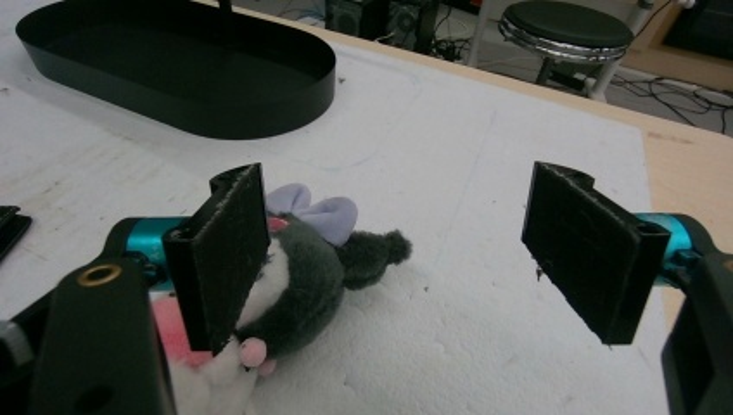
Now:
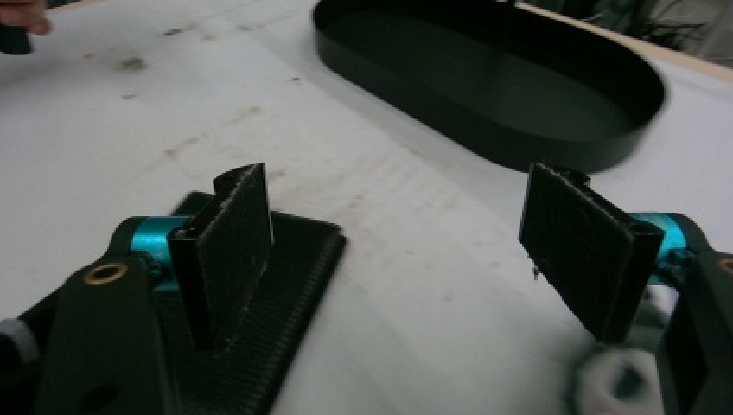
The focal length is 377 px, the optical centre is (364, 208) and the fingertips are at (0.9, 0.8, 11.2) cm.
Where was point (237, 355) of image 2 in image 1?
out of view
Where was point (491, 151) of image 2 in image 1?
[201, 127]
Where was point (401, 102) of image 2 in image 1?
[121, 99]
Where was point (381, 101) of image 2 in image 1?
[99, 100]
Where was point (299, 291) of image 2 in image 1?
out of view
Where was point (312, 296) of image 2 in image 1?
out of view
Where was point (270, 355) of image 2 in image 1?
out of view
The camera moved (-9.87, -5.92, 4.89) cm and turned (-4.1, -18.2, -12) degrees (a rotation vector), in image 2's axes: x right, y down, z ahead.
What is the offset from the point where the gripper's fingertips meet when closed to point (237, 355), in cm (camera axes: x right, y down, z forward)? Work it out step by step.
In image 1: out of view, so can't triangulate
Depth ~ 15.7 cm
Right of the camera = (x - centre x) * depth / focal length = (237 - 364) * 15.7 / 377 = -5.3 cm
Down from the camera = (y - centre y) * depth / focal length = (355 - 208) * 15.7 / 377 = 6.1 cm
From the fingertips = (right, down, depth) - fingertips = (-5.3, 6.1, 15.7) - (0.9, 0.8, 11.2) = (-6.2, 5.3, 4.5) cm
Is that point where the fingertips would close? no
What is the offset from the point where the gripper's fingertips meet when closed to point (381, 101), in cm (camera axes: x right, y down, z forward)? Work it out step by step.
In image 1: (99, 100)
Lens distortion: small
Corrected for the turn = (99, 100) rotated by (4.1, 18.2, 12) degrees = (271, 52)
Disparity in x = 271 - 381 = -110 px
Pixels from centre = 271 - 364 = -93 px
Depth = (focal length * move right - pixels from centre * move ahead) / disparity = (377 * (-9.87) - (-93) * 4.89) / (-110) = (-3720.99 - (-454.77)) / (-110) = -3266.22 / (-110) = 29.7 cm
Right of the camera = (x - centre x) * depth / focal length = (381 - 364) * 29.7 / 377 = 1.3 cm
Down from the camera = (y - centre y) * depth / focal length = (101 - 208) * 29.7 / 377 = -8.4 cm
From the fingertips = (right, down, depth) - fingertips = (1.3, -8.4, 29.7) - (0.9, 0.8, 11.2) = (0.4, -9.2, 18.5) cm
Is that point where the fingertips would close? no
